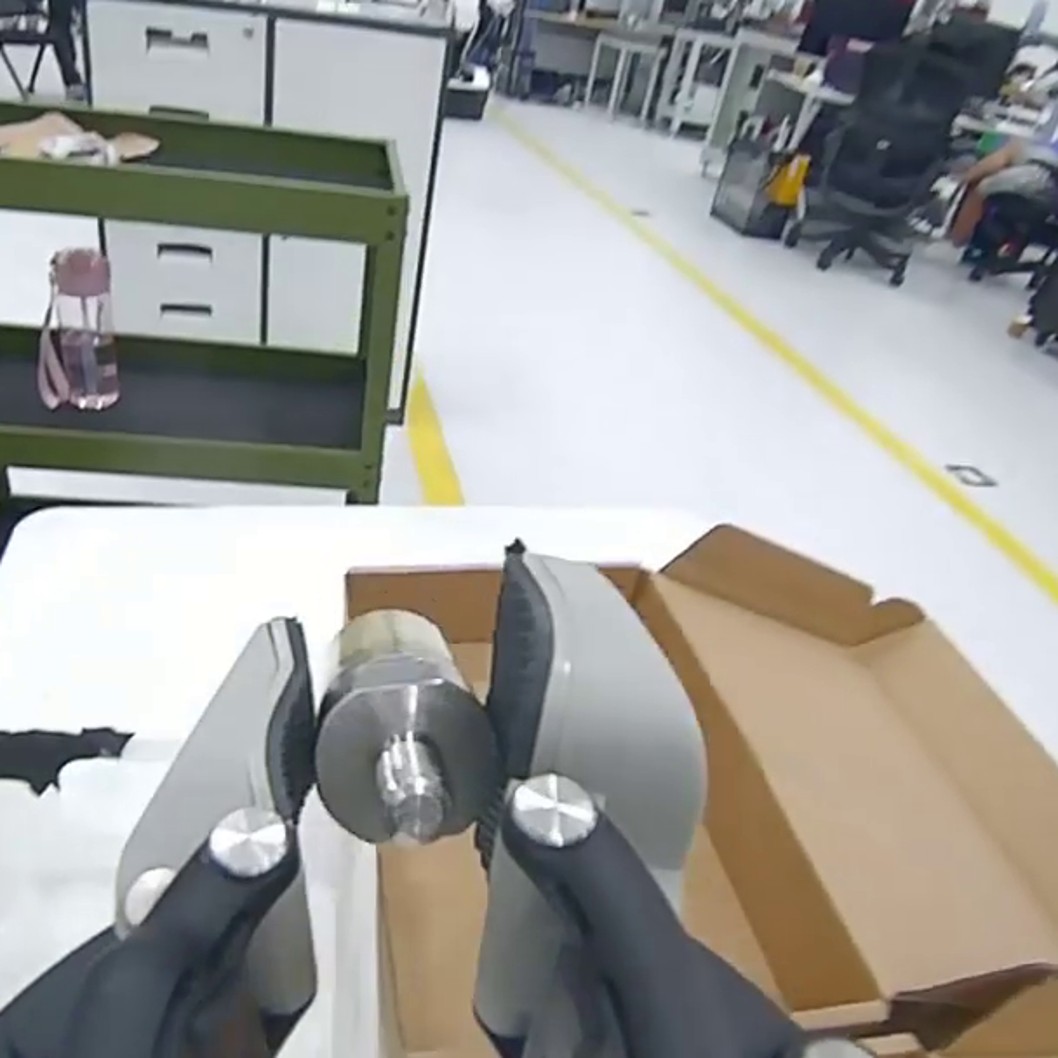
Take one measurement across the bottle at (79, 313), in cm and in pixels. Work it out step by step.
True span ≈ 21.2 cm
Endpoints: (79, 249), (79, 408)
Span in the image = 408 - 249 = 159 px
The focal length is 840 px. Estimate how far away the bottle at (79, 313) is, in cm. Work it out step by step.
Depth = focal length × true span / span in the image = 840 × 21.2 / 159 = 112.0 cm
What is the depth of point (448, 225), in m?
3.30
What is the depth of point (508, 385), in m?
2.27
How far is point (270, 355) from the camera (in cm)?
129.5
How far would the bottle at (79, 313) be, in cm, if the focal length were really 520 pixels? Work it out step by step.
Depth = focal length × true span / span in the image = 520 × 21.2 / 159 = 69.3 cm
